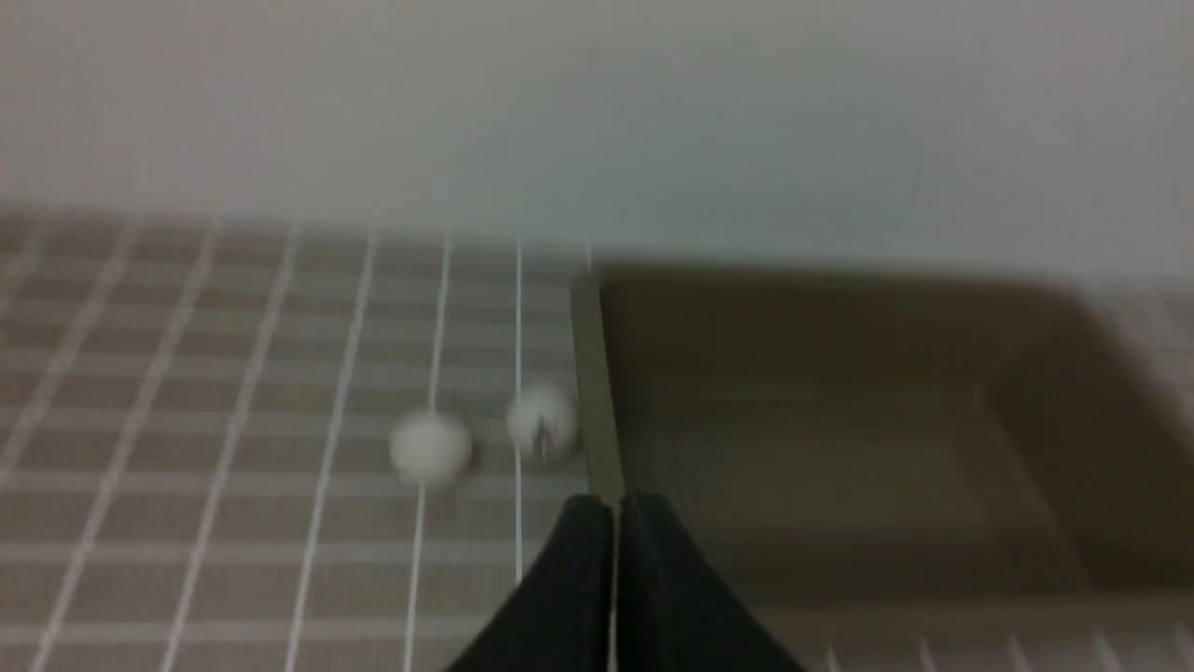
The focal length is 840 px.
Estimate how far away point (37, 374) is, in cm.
42.2
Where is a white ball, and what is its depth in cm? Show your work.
Location: (429, 440)
Edge pixels: (389, 441), (469, 457)
Size in pixels = sqrt((469 - 389)^2 + (457 - 441)^2) = 82 px
True size ≈ 4.0 cm
Depth = focal length * true size / size in pixels = 840 * 4.0 / 82 = 41.0 cm
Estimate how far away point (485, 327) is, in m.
0.50
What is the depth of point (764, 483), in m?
0.45
